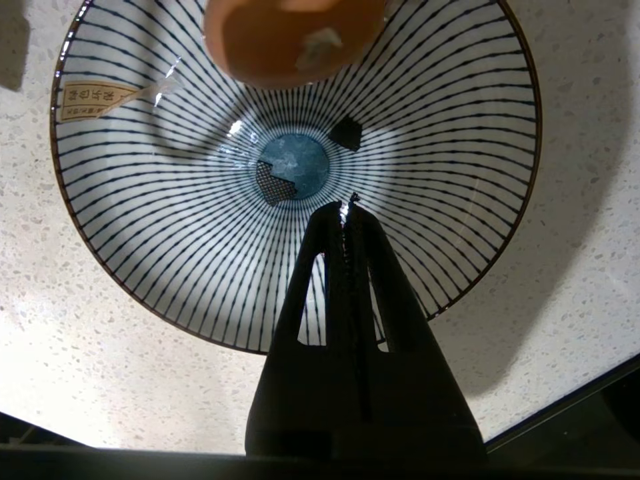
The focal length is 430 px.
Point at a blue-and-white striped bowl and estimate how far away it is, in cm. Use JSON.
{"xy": [152, 220], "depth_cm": 19.1}
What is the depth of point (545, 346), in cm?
25.3
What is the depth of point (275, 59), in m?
0.12
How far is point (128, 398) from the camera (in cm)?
28.1
